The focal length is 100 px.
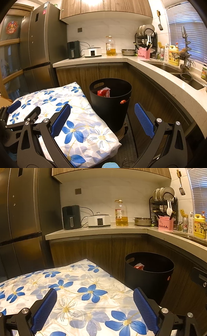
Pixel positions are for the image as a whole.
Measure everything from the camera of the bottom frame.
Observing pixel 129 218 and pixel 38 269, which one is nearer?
pixel 38 269

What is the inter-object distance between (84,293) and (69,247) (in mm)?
699

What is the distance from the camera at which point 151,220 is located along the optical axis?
47.07 inches

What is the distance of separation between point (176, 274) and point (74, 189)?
1520 mm

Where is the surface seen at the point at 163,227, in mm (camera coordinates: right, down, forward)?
(573, -250, 852)

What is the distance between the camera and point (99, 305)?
270mm

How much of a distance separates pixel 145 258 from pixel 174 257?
23.2 cm

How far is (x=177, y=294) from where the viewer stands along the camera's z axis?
18.70 inches

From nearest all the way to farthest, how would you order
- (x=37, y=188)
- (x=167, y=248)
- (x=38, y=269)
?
(x=167, y=248)
(x=37, y=188)
(x=38, y=269)

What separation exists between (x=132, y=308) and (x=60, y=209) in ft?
4.803

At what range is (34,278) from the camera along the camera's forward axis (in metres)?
0.414

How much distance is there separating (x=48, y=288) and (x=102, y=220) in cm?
93.5

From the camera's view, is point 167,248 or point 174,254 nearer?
point 174,254

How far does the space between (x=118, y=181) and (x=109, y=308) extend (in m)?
1.554

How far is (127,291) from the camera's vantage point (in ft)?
1.125

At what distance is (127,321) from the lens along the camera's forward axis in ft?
0.699

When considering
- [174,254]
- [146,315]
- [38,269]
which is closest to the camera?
[146,315]

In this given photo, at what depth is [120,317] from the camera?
228 millimetres

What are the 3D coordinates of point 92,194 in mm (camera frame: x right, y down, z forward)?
(-140, -818, 1293)

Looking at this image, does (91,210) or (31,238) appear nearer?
(31,238)

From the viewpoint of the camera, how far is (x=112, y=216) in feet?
4.575

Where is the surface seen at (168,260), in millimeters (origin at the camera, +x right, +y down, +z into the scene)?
(304, 32, 410)

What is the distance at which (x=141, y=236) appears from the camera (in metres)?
0.945
